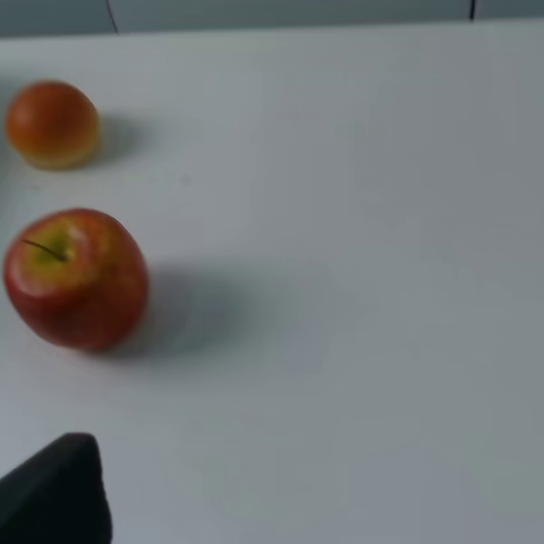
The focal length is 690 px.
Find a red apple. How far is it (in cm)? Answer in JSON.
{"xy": [74, 278], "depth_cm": 38.5}
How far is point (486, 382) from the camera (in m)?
0.411
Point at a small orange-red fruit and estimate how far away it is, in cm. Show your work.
Location: (51, 122)
Endpoints: (53, 81), (53, 169)
Span in pixels = 169 − 81 = 88 px
True span ≈ 6.3 cm
Depth = focal length × true span ÷ span in pixels = 690 × 6.3 ÷ 88 = 49.4 cm
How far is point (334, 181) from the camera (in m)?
0.505
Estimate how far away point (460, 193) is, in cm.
49.7
